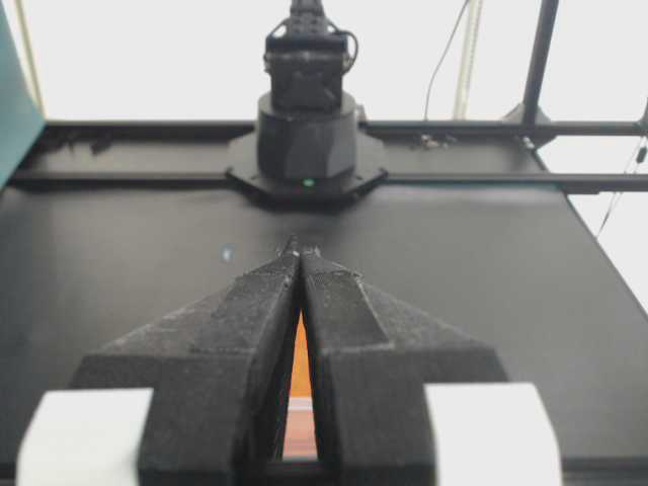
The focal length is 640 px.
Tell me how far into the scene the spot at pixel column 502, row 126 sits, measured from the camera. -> approx. 93.8cm
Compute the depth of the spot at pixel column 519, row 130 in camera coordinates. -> approx. 93.9cm
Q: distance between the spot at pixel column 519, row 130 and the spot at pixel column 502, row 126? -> approx. 2.6cm
